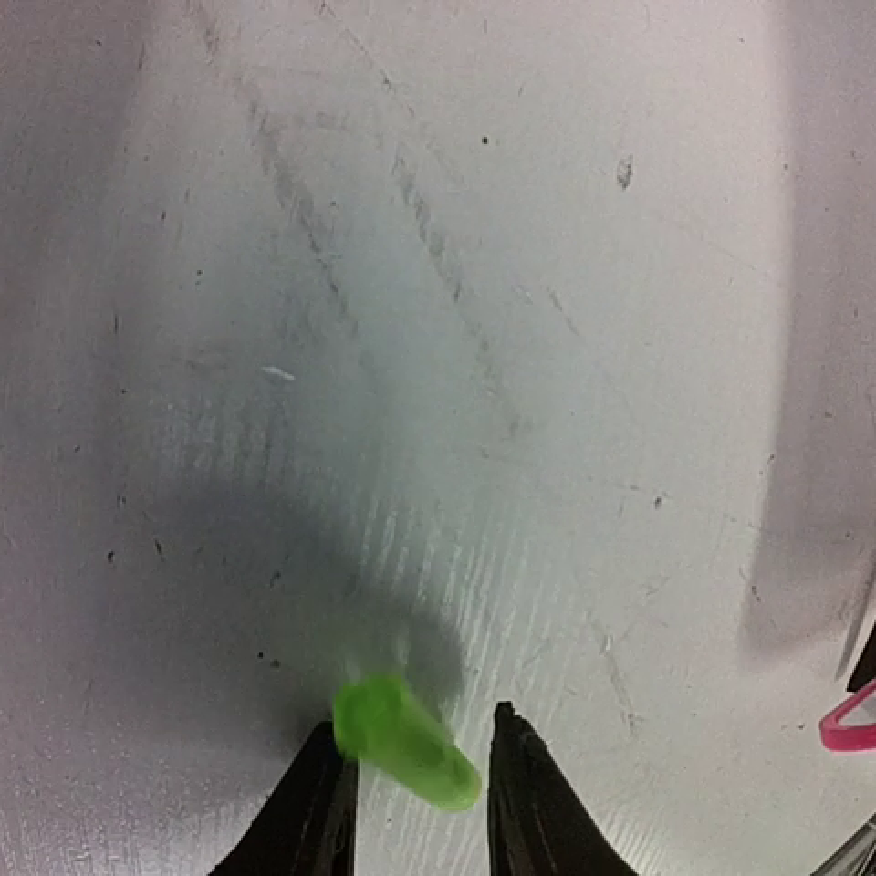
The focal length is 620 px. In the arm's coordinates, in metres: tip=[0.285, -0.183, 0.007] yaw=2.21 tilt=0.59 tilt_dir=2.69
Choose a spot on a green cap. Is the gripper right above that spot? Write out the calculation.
Green cap: pixel (406, 740)
Spot straight below the gripper: (425, 734)
Error right in the image: about -0.004 m
Error up in the image: about 0.000 m
Image right, in the arm's axes = (cos(yaw), sin(yaw)) = (cos(2.21), sin(2.21)) = (-0.597, 0.803)
Image up, in the arm's axes = (-sin(yaw), cos(yaw)) = (-0.803, -0.597)
Move = error right * image right + error up * image up = -0.004 * (-0.597, 0.803) + 0.000 * (-0.803, -0.597) = (0.002, -0.003) m
New position = tip + move = (0.285, -0.183) + (0.002, -0.003) = (0.287, -0.186) m
Length of the move = sqrt(0.002^2 + (-0.003)^2) = 0.004 m
Lined up (within 0.02 m)? 0.004 < 0.02, so yes
